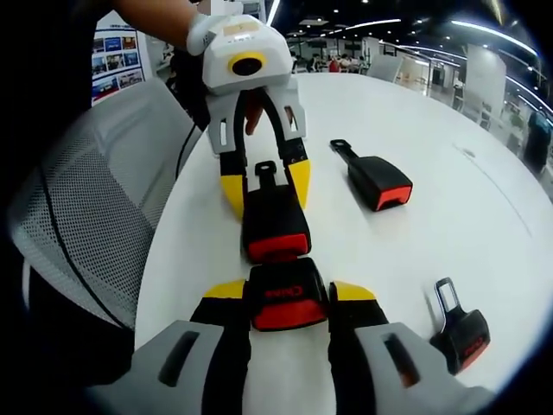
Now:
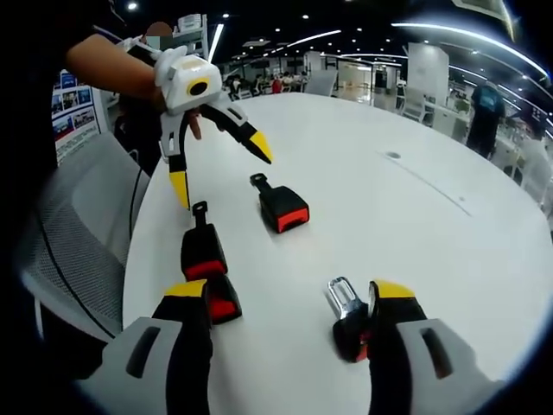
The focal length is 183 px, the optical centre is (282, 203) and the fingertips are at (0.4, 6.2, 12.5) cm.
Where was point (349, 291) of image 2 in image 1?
[453, 297]
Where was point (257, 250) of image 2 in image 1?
[349, 228]
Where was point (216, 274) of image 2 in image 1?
[296, 255]
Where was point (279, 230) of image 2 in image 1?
[377, 208]
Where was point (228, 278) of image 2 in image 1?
[312, 261]
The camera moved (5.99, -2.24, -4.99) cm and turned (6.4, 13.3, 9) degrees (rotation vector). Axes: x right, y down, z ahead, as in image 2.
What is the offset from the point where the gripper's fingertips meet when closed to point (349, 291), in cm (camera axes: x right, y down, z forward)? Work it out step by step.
In image 1: (453, 297)
Lens distortion: too large to triangulate
Depth ≈ 15.9 cm
Right of the camera ≈ 6.7 cm
Down from the camera ≈ 8.9 cm
From the fingertips = (right, down, depth) - fingertips = (6.7, 8.9, 15.9) - (0.4, 6.2, 12.5) = (6.3, 2.7, 3.4) cm
Between the fingers? no
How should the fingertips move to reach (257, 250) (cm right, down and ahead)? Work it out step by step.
In image 1: (349, 228)
Lens distortion: too large to triangulate
Depth ≈ 22.0 cm
Right of the camera ≈ -3.0 cm
Down from the camera ≈ 5.9 cm
From the fingertips = (right, down, depth) - fingertips = (-3.0, 5.9, 22.0) - (0.4, 6.2, 12.5) = (-3.4, -0.3, 9.5) cm
Between the fingers? no
